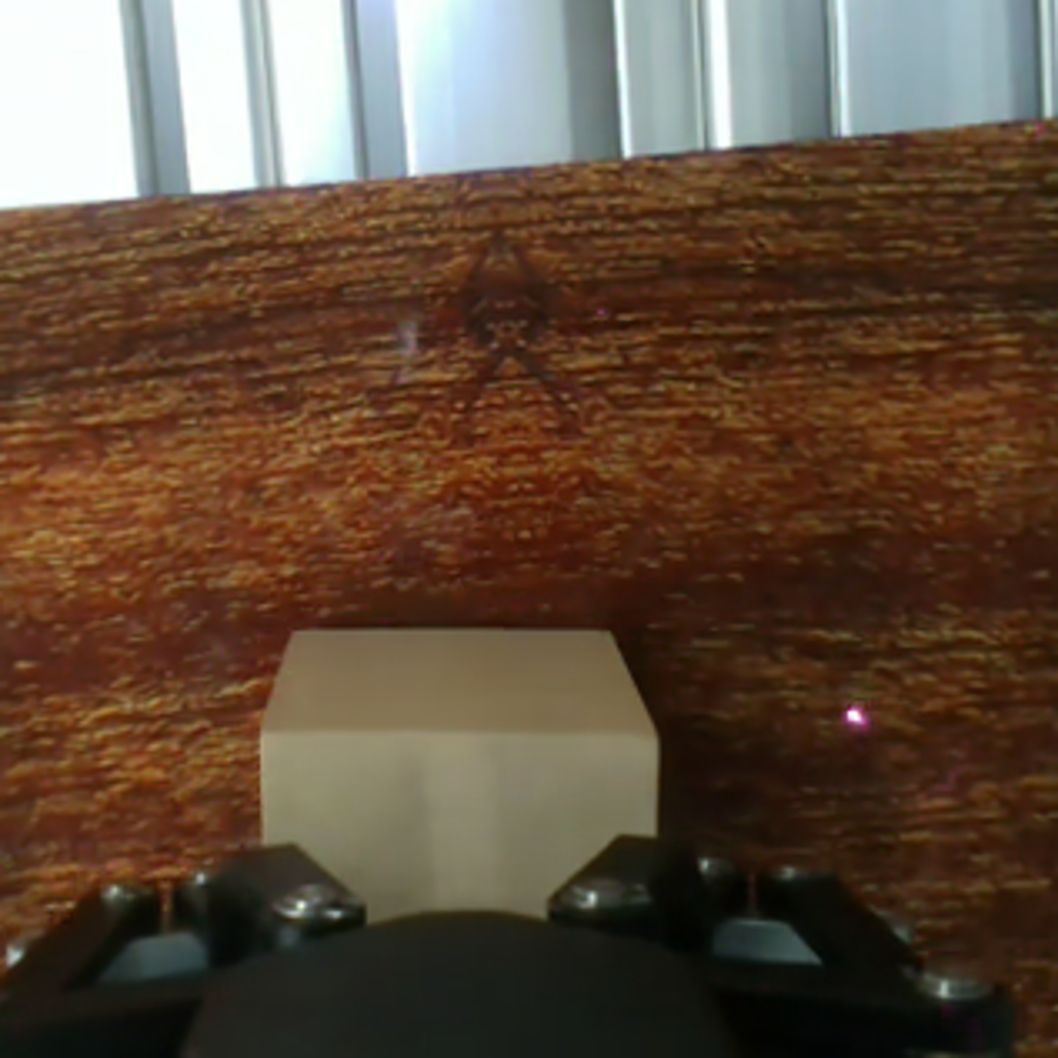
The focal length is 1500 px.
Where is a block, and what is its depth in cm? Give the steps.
Position in the image: (455, 739)
Edges: (261, 775), (655, 775)
Apparent size = 655 - 261 = 394 px
True size ~ 4.8 cm
Depth = focal length * true size / apparent size = 1500 * 4.8 / 394 = 18.3 cm
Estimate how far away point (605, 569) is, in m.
0.281
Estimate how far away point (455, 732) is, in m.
0.185
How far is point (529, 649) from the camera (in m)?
0.235
